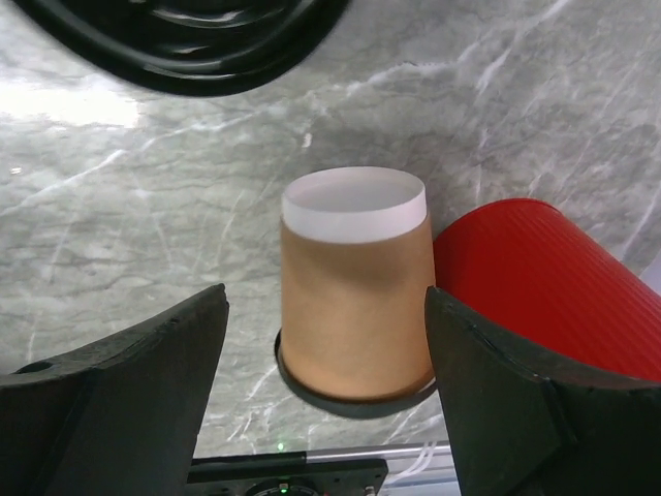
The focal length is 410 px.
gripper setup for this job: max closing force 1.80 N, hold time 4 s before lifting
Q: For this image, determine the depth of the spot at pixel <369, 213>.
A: 14.8 cm
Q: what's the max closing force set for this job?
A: the max closing force is 1.80 N.
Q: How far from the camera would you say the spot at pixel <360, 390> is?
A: 17.1 cm
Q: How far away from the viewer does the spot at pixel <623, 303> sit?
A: 15.9 cm
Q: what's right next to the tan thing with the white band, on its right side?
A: a red rounded object is right next to it.
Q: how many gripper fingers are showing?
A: two gripper fingers are showing.
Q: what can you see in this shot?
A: there's a tan and white cup-like object, a red rounded object, a shiny black round thing, two dark gripper fingers and some dark hardware with a green light, over a grey marbled surface.
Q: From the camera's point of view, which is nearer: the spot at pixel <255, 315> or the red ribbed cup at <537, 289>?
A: The red ribbed cup at <537, 289>
